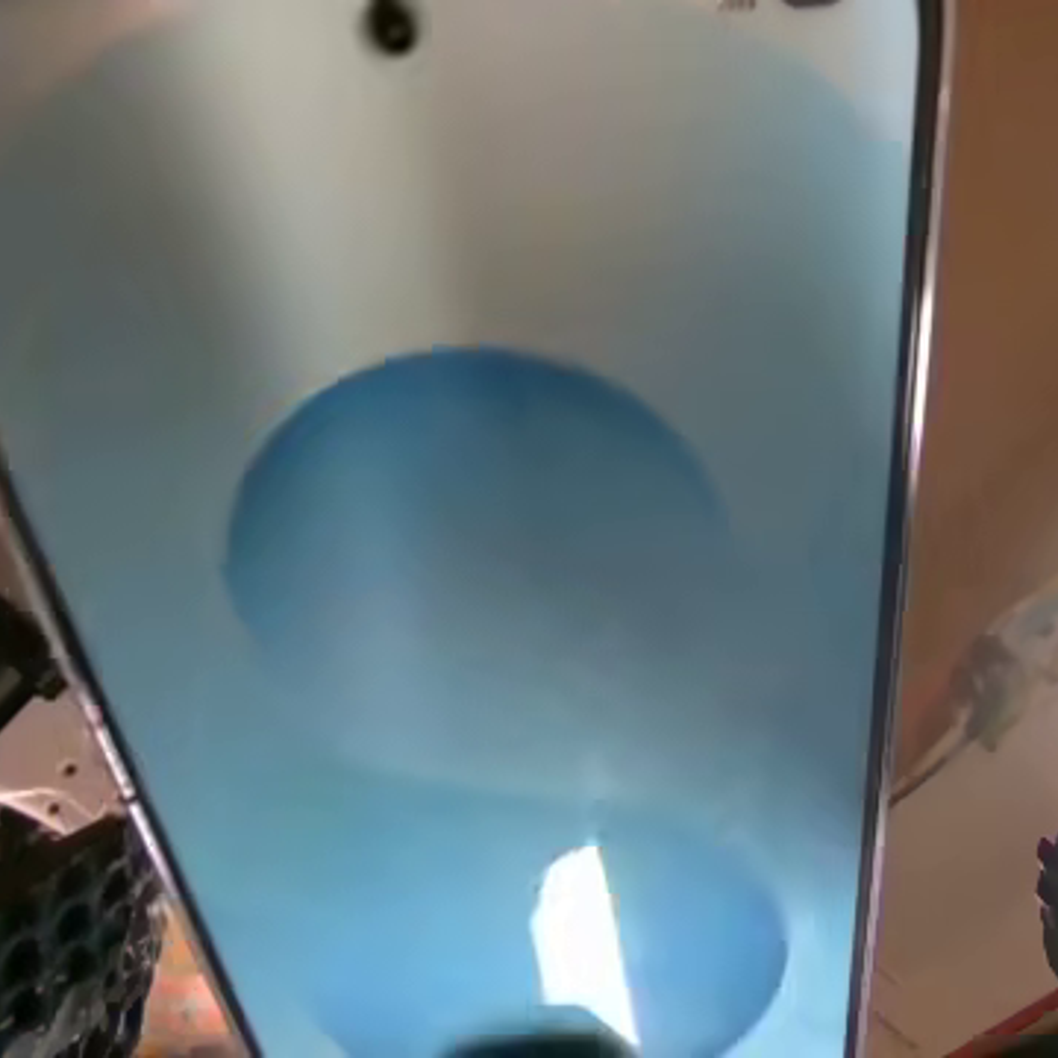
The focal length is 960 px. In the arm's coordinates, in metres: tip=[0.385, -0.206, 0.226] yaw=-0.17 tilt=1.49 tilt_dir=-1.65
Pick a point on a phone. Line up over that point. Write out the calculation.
Phone: pixel (421, 289)
Where the gripper would land: (612, 869)
Gap right in the picture ≈ 0.034 m, ignoring height (the point only appears left of the landing spot because of the viewpoint)
Gap up in the picture ≈ 0.010 m
Picture right, in the arm's axes = (cos(yaw), sin(yaw)) = (cos(-0.17), sin(-0.17)) = (0.986, -0.169)
Picture up, in the arm's axes = (-sin(yaw), cos(yaw)) = (0.169, 0.986)
Move = gap right × picture right + gap up × picture up = 0.034 × (0.986, -0.169) + 0.010 × (0.169, 0.986) = (0.035, 0.004) m
Goal = tip + move = (0.385, -0.206) + (0.035, 0.004) = (0.420, -0.202) m
Length of the move = √(0.035² + 0.004²) = 0.035 m
Lined up before the move (within 0.02 m)? 0.035 ≥ 0.02, so no
